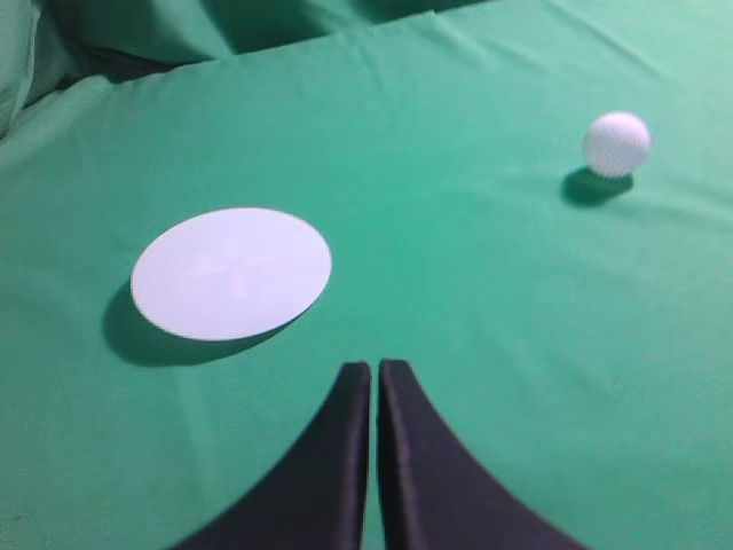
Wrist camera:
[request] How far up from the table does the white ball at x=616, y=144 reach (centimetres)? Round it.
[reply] ~4 cm
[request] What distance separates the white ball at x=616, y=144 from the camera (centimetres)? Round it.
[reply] ~36 cm
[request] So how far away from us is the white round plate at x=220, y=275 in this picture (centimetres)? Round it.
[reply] ~34 cm
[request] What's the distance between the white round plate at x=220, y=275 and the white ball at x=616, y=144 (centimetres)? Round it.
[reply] ~26 cm
